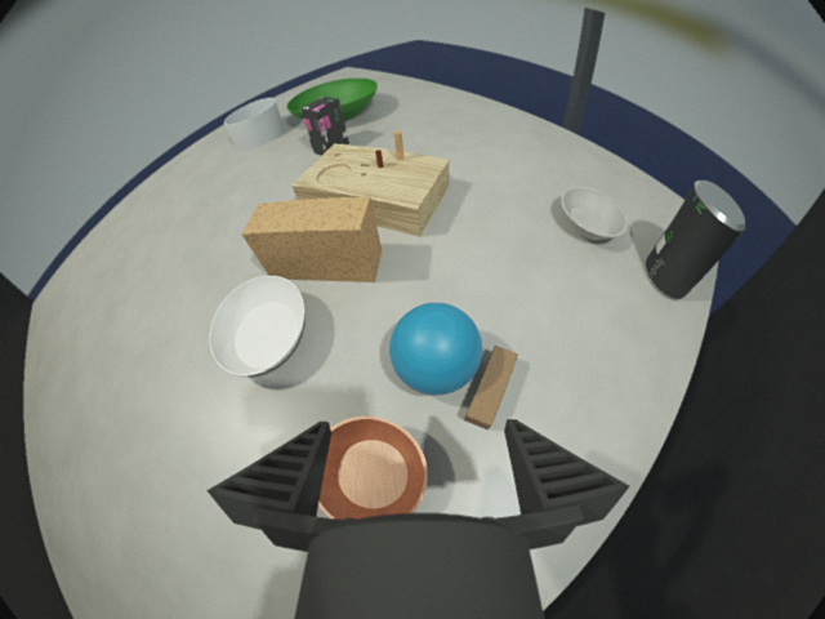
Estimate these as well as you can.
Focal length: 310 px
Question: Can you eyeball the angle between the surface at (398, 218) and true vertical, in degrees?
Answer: 0

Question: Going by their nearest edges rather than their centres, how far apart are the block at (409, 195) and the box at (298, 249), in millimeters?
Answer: 30

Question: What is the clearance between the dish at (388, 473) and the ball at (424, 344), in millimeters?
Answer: 26

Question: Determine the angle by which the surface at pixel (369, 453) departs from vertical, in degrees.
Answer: 90

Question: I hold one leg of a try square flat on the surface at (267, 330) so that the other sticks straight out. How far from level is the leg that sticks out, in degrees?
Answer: 90

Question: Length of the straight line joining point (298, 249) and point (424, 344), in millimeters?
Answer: 150

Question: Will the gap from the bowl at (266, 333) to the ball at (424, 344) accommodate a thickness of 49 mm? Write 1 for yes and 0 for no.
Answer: 1

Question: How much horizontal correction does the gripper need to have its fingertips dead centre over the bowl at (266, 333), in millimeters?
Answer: 177

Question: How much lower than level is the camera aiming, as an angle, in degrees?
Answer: 59

